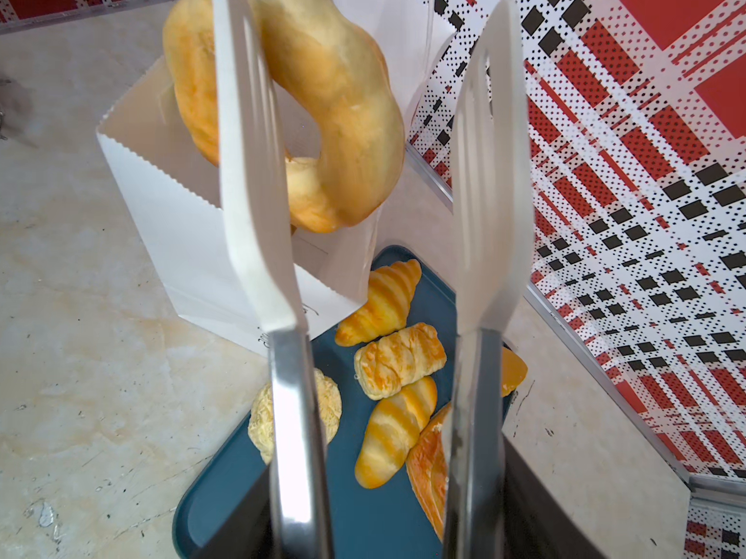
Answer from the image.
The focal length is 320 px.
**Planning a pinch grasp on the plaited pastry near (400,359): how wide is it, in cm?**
5.7 cm

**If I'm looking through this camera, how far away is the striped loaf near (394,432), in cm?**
34.7 cm

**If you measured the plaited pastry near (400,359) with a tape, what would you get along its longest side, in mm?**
109 mm

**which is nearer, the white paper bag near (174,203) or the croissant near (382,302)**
the white paper bag

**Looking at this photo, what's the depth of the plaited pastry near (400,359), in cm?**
36.6 cm

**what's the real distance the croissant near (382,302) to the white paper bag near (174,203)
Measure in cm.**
26.8 cm

